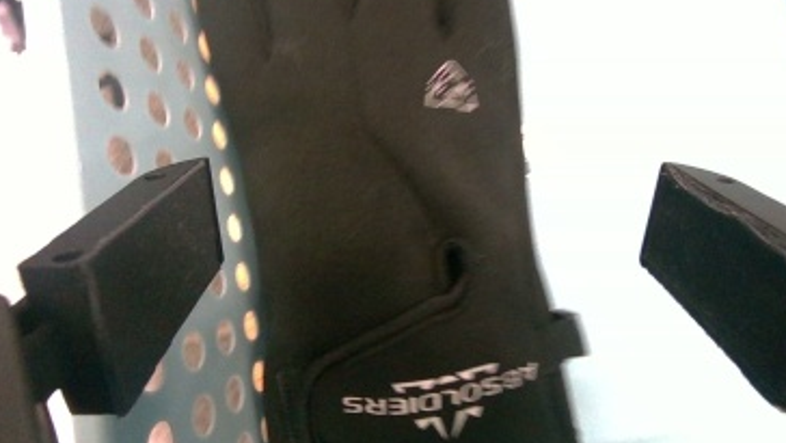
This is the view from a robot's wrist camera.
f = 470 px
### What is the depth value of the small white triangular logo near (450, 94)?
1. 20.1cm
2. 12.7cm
2

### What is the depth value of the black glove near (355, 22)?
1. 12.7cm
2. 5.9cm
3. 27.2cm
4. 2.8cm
1

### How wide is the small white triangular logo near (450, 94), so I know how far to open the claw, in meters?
0.013m.

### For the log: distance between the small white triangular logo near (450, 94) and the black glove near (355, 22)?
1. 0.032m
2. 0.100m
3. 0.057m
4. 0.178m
1

